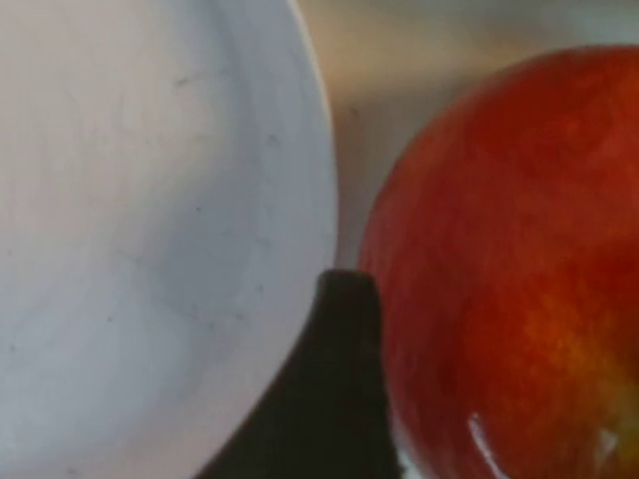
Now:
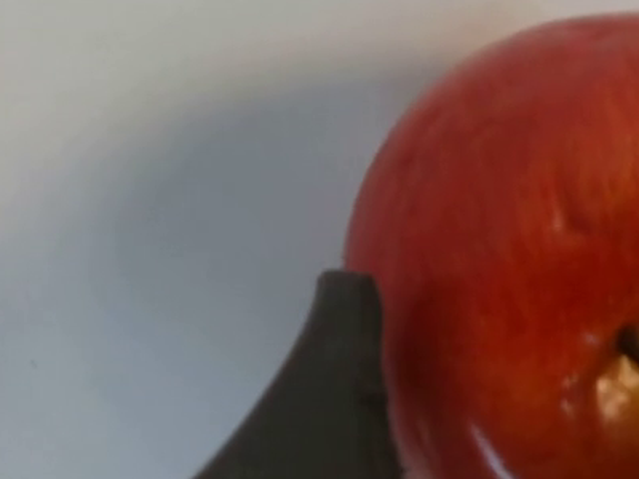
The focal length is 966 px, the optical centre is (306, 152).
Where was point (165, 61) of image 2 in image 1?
out of view
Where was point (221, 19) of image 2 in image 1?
out of view
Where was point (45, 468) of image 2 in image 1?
out of view
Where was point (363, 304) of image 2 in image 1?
on the gripper
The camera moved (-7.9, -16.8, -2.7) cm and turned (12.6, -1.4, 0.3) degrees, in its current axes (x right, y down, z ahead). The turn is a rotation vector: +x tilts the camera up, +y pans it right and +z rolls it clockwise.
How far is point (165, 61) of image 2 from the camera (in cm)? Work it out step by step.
Match in image 1: out of view, so can't triangulate
Depth ≈ 18.8 cm
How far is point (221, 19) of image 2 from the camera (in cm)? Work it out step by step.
Match in image 1: out of view, so can't triangulate
Depth ≈ 18.6 cm
